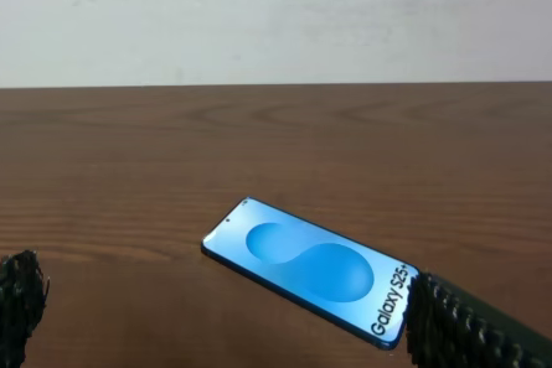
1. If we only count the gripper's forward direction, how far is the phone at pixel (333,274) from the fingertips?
159 millimetres
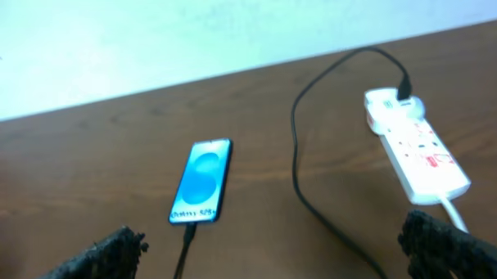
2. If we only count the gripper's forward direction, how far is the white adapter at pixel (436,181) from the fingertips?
185 millimetres
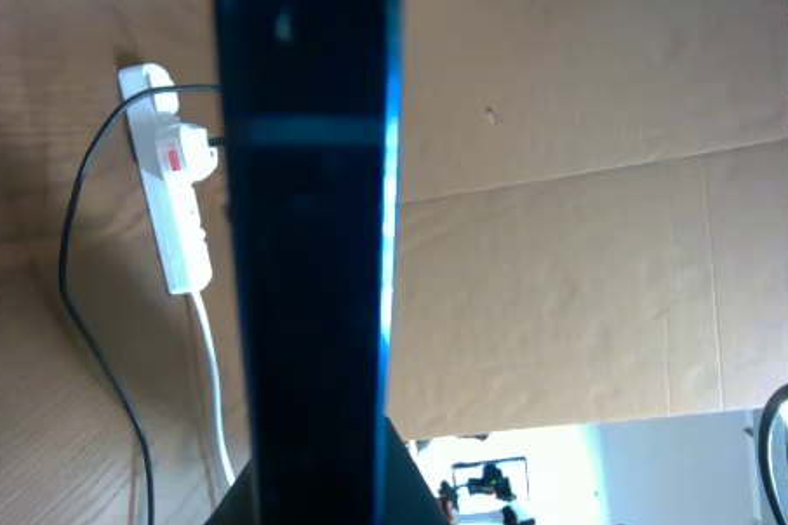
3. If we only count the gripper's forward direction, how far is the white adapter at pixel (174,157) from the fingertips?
395 millimetres
